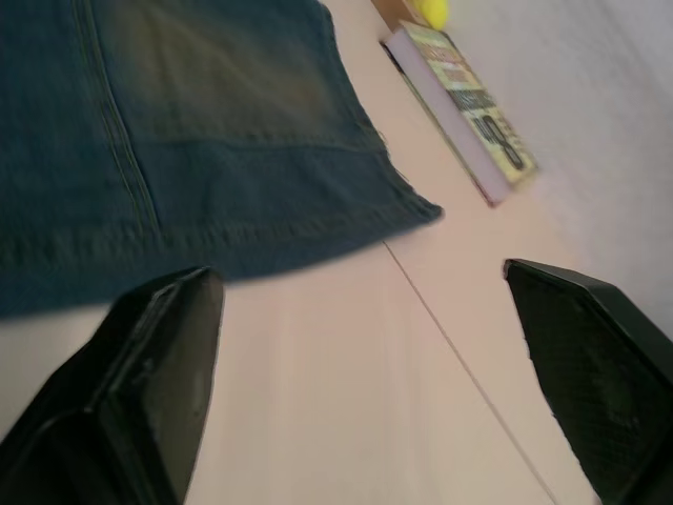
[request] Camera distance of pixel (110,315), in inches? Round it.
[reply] roughly 3 inches
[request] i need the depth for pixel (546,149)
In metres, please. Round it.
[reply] roughly 0.61 metres
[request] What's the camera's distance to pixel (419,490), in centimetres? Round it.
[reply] roughly 22 centimetres
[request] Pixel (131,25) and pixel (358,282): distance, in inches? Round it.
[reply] roughly 8 inches
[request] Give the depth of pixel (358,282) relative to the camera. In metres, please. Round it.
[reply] roughly 0.27 metres
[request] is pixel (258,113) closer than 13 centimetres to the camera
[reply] no
